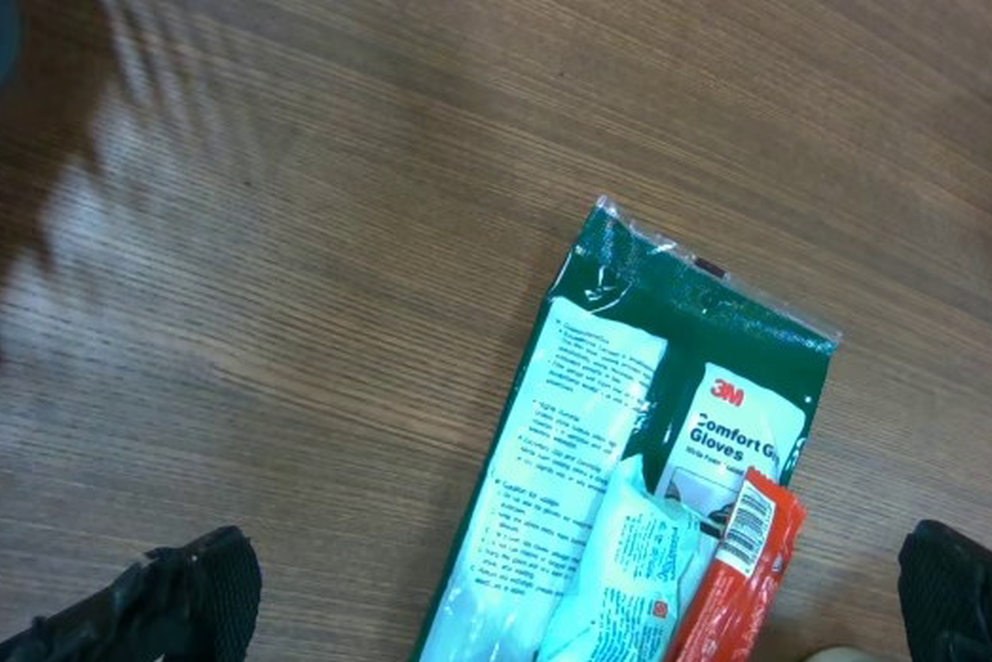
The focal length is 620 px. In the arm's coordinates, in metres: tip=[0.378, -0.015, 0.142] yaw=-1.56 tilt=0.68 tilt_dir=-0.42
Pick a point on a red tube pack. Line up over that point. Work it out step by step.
Red tube pack: pixel (723, 619)
Spot straight below the gripper: (452, 486)
Error right in the image ~ 0.090 m
Error up in the image ~ -0.044 m
Image right, in the arm's axes = (cos(yaw), sin(yaw)) = (cos(-1.56), sin(-1.56)) = (0.011, -1.000)
Image up, in the arm's axes = (-sin(yaw), cos(yaw)) = (1.000, 0.011)
Move = error right * image right + error up * image up = 0.090 * (0.011, -1.000) + (-0.044) * (1.000, 0.011) = (-0.043, -0.090) m
Target = tip + move = (0.378, -0.015) + (-0.043, -0.090) = (0.335, -0.105) m
Length of the move = sqrt((-0.043)**2 + (-0.090)**2) = 0.100 m
Lined up before moving (within 0.02 m)? 0.100 >= 0.02, so no
